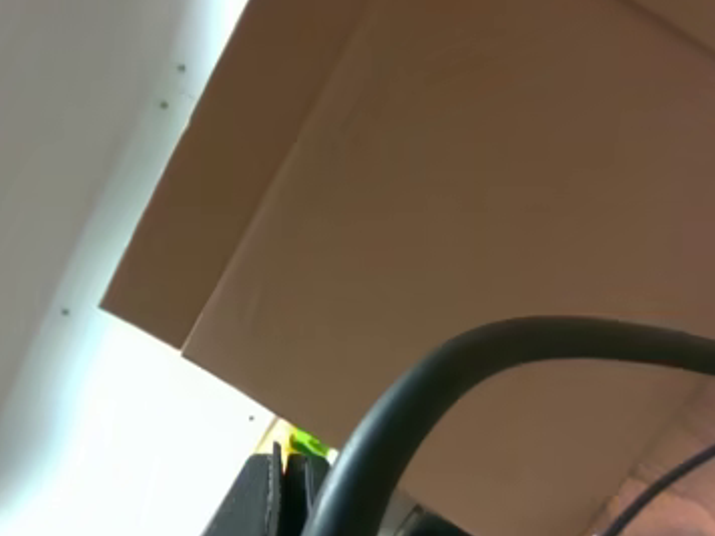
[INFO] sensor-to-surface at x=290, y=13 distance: 79.2 cm.
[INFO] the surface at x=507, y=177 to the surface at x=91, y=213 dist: 178.3 cm.
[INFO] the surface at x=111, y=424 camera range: 245.5 cm.
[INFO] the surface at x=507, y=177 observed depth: 83.0 cm.
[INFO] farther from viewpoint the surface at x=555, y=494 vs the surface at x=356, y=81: The surface at x=555, y=494.
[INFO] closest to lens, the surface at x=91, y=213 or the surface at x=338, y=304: The surface at x=338, y=304.
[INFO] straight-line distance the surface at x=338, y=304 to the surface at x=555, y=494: 39.8 cm.
